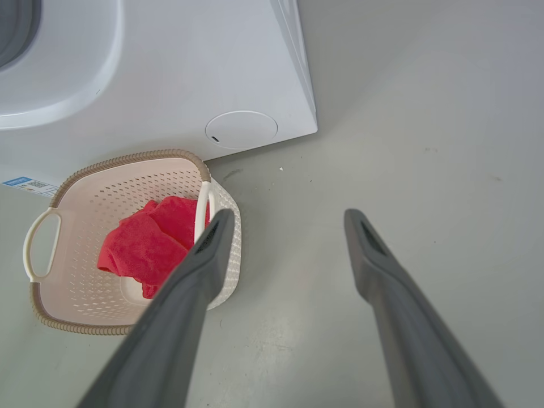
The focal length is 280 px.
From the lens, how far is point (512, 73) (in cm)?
42.3

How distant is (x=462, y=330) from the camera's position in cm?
35.3

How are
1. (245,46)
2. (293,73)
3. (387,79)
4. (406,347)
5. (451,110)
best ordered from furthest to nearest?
(387,79) > (451,110) > (293,73) > (245,46) > (406,347)

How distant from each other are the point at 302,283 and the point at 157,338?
1.324ft

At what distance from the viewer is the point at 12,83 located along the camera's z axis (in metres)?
0.342

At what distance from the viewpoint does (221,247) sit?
0.091 metres

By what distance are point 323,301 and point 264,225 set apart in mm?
161

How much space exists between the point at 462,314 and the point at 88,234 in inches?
24.31

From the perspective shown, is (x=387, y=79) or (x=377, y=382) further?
(x=387, y=79)

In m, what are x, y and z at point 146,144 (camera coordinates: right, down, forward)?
(-0.209, -0.099, 0.467)

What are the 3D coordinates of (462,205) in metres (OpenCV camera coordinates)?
(0.284, 0.003, 0.397)

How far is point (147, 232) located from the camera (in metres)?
0.443

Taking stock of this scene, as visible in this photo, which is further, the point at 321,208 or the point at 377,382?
the point at 321,208

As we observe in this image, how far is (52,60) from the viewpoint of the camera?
0.318m

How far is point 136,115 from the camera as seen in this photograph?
1.282ft

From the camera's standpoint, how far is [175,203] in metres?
0.498

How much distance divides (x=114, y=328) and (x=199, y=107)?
1.014ft

